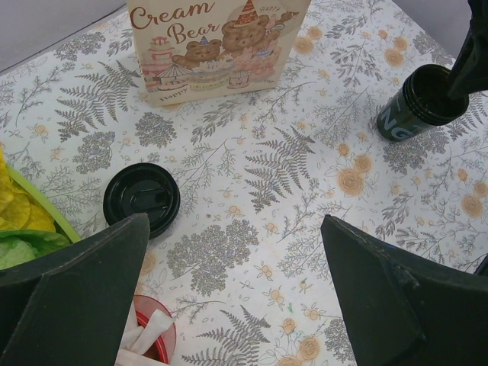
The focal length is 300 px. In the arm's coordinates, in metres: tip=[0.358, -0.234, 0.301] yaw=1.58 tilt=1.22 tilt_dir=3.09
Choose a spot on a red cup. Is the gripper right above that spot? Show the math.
Red cup: at (162, 351)
Where the gripper would land: (203, 265)
Gap right in the image ≈ -0.039 m
Gap up in the image ≈ -0.081 m
Image right, in the arm's axes = (cos(yaw), sin(yaw)) = (cos(1.58), sin(1.58)) = (-0.009, 1.000)
Image up, in the arm's axes = (-sin(yaw), cos(yaw)) = (-1.000, -0.009)
Move = gap right · image right + gap up · image up = -0.039 · (-0.009, 1.000) + (-0.081) · (-1.000, -0.009) = (0.081, -0.038) m
New position = tip + move = (0.358, -0.234) + (0.081, -0.038) = (0.439, -0.272) m
Length of the move = √(0.081² + (-0.038)²) = 0.089 m
Lined up (within 0.02 m)? 0.089 ≥ 0.02, so no
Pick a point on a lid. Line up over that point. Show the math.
Lid: at (142, 187)
Where the gripper would land: (203, 265)
Gap right in the image ≈ -0.084 m
Gap up in the image ≈ 0.092 m
Image right, in the arm's axes = (cos(yaw), sin(yaw)) = (cos(1.58), sin(1.58)) = (-0.009, 1.000)
Image up, in the arm's axes = (-sin(yaw), cos(yaw)) = (-1.000, -0.009)
Move = gap right · image right + gap up · image up = -0.084 · (-0.009, 1.000) + 0.092 · (-1.000, -0.009) = (-0.091, -0.085) m
New position = tip + move = (0.358, -0.234) + (-0.091, -0.085) = (0.267, -0.319) m
Length of the move = √((-0.091)² + (-0.085)²) = 0.125 m
Already lined up (within 0.02 m)? 0.125 ≥ 0.02, so no
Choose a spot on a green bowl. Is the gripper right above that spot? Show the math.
Green bowl: at (63, 226)
Where the gripper would land: (203, 265)
Gap right in the image ≈ -0.157 m
Gap up in the image ≈ 0.030 m
Image right, in the arm's axes = (cos(yaw), sin(yaw)) = (cos(1.58), sin(1.58)) = (-0.009, 1.000)
Image up, in the arm's axes = (-sin(yaw), cos(yaw)) = (-1.000, -0.009)
Move = gap right · image right + gap up · image up = -0.157 · (-0.009, 1.000) + 0.030 · (-1.000, -0.009) = (-0.029, -0.157) m
New position = tip + move = (0.358, -0.234) + (-0.029, -0.157) = (0.329, -0.391) m
Length of the move = √((-0.029)² + (-0.157)²) = 0.160 m
Lined up (within 0.02 m)? 0.160 ≥ 0.02, so no
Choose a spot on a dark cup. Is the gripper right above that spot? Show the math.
Dark cup: at (421, 107)
Where the gripper would land: (203, 265)
Gap right in the image ≈ 0.286 m
Gap up in the image ≈ 0.209 m
Image right, in the arm's axes = (cos(yaw), sin(yaw)) = (cos(1.58), sin(1.58)) = (-0.009, 1.000)
Image up, in the arm's axes = (-sin(yaw), cos(yaw)) = (-1.000, -0.009)
Move = gap right · image right + gap up · image up = 0.286 · (-0.009, 1.000) + 0.209 · (-1.000, -0.009) = (-0.212, 0.284) m
New position = tip + move = (0.358, -0.234) + (-0.212, 0.284) = (0.146, 0.050) m
Length of the move = √((-0.212)² + 0.284²) = 0.354 m
Lined up (within 0.02 m)? 0.354 ≥ 0.02, so no
